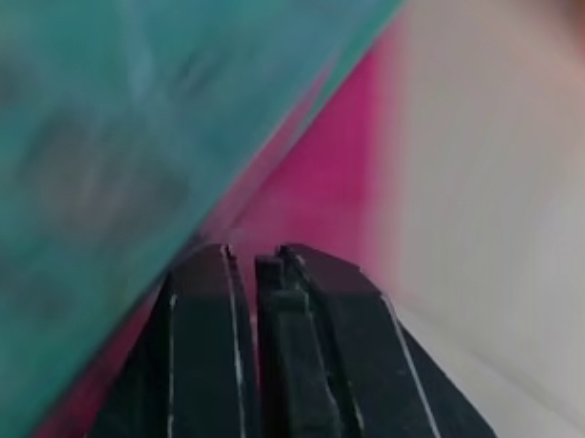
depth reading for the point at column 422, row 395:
69 millimeters
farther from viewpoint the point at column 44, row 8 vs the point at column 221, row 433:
the point at column 44, row 8
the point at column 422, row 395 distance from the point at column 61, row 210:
44 millimeters
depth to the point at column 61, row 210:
85 millimeters
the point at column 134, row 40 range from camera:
98 millimeters
